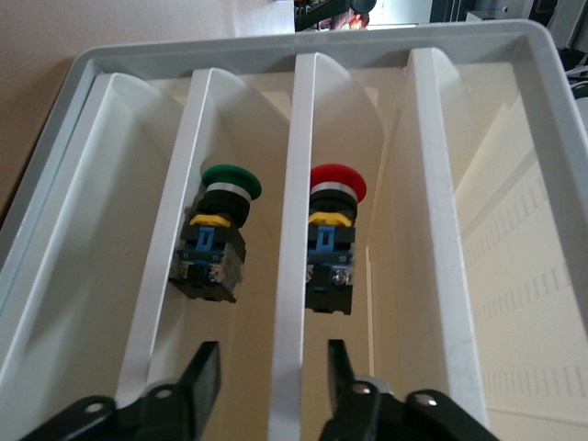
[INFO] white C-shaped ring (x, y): no white C-shaped ring visible
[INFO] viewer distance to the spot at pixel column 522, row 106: 20 centimeters
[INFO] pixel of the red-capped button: column 333, row 239
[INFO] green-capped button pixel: column 223, row 235
